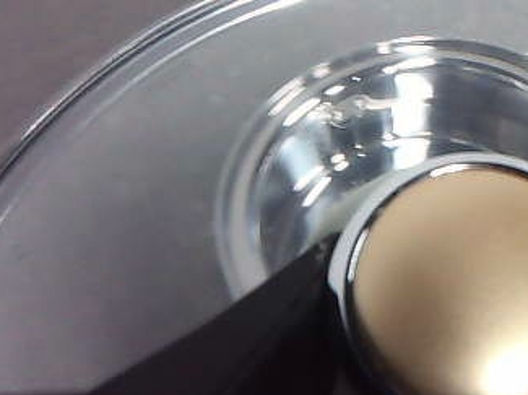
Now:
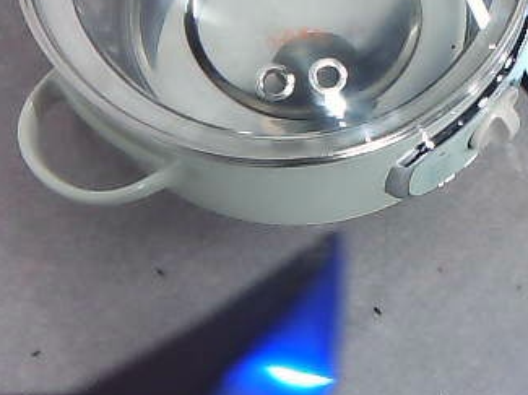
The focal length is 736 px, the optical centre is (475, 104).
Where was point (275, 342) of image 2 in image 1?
on the gripper
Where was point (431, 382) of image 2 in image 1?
out of view
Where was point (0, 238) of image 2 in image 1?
out of view
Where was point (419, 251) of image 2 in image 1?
out of view
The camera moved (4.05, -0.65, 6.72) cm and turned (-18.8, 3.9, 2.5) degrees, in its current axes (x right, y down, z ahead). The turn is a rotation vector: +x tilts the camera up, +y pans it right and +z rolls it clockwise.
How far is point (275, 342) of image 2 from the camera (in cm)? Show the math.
In image 1: it moves with the camera, so can't triangulate
Depth by eye ≈ 9.2 cm
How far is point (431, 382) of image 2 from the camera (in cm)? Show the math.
In image 1: out of view, so can't triangulate
Depth by eye ≈ 41.8 cm
